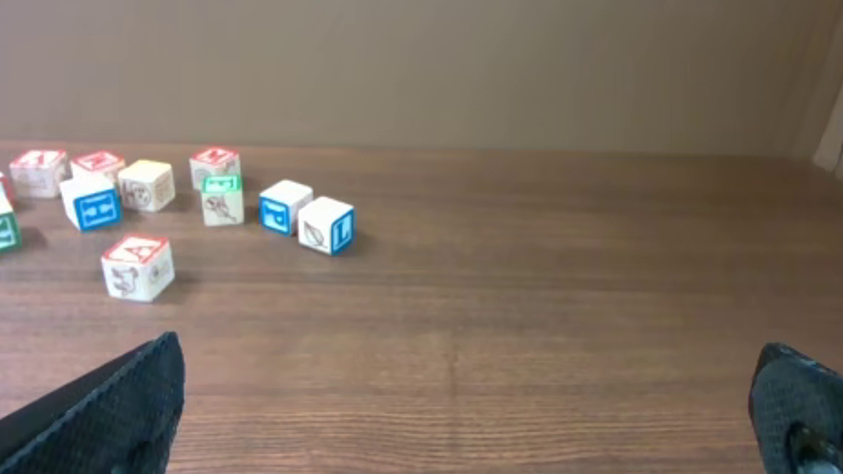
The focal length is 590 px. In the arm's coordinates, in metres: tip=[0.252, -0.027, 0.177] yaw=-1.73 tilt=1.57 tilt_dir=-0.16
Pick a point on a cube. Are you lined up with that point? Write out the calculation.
Cube: at (139, 259)
Where the gripper would land, going straight down: below the picture
Gap right in the picture ≈ -0.195 m
Gap up in the picture ≈ 0.238 m
Picture right, in the arm's axes = (cos(yaw), sin(yaw)) = (cos(-1.73), sin(-1.73)) = (-0.159, -0.987)
Picture up, in the arm's axes = (-sin(yaw), cos(yaw)) = (0.987, -0.159)
Move = gap right × picture right + gap up × picture up = -0.195 × (-0.159, -0.987) + 0.238 × (0.987, -0.159) = (0.266, 0.155) m
New position = tip + move = (0.252, -0.027) + (0.266, 0.155) = (0.518, 0.128) m
Length of the move = √(0.266² + 0.155²) = 0.308 m
Lined up (within 0.02 m)? 0.308 ≥ 0.02, so no
